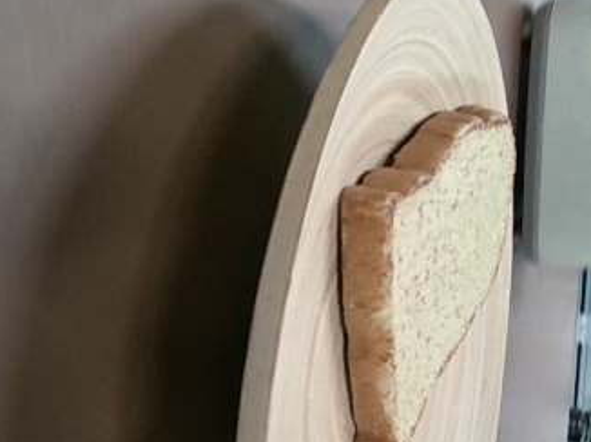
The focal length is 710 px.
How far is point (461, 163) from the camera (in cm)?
26.8
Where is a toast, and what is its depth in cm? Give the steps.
Pixel: (439, 258)
Edge pixels: (426, 118), (426, 403)
Apparent size = 403 − 118 = 285 px
Actual size ≈ 11.2 cm
Distance = focal length × actual size / apparent size = 710 × 11.2 / 285 = 27.9 cm
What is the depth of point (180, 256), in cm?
20.3
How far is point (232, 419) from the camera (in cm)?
23.7
